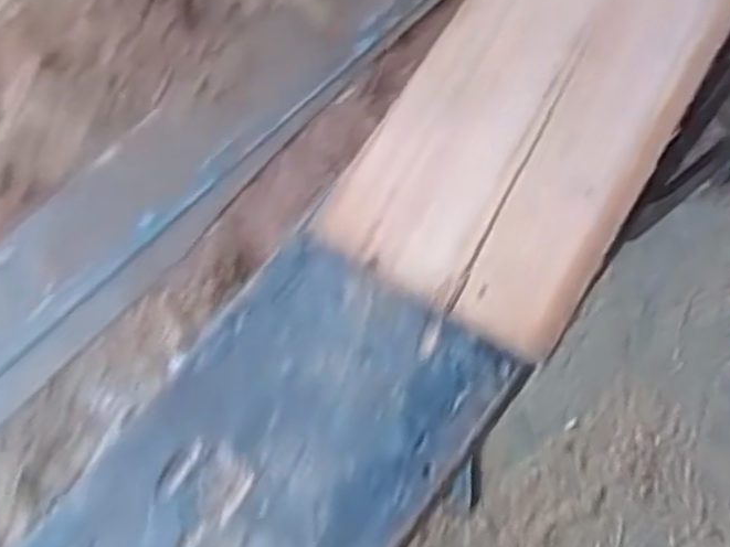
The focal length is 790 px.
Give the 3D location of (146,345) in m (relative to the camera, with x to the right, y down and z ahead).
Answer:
(-0.311, 0.104, 1.261)

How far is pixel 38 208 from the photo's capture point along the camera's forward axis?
123.9cm

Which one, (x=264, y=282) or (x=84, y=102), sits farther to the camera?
(x=84, y=102)

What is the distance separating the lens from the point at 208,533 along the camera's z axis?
707 mm

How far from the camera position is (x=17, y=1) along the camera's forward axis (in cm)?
117.1

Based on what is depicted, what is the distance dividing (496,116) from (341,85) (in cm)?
51.1

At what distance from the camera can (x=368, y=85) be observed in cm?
122.6

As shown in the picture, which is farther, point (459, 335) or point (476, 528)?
point (476, 528)

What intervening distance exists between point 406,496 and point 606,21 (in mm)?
501

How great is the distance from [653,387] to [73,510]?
76.3 centimetres

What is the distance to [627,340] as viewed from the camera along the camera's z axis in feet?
3.744

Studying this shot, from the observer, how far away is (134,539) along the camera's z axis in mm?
715

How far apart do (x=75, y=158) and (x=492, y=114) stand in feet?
2.316

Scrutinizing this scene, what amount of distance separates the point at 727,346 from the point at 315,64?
2.466 ft

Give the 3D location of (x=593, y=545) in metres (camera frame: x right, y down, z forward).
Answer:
(0.321, 0.379, 1.076)

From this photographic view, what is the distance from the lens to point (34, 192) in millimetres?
1236

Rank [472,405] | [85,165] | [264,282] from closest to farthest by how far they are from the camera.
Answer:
[472,405]
[264,282]
[85,165]

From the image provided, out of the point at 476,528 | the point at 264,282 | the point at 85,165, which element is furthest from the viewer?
the point at 85,165

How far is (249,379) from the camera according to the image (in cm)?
73.3

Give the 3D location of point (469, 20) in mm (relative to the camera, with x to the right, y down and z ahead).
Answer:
(108, -258, 783)

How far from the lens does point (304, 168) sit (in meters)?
1.215

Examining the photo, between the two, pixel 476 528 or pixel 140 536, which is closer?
pixel 140 536

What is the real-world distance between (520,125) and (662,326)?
1.767 feet
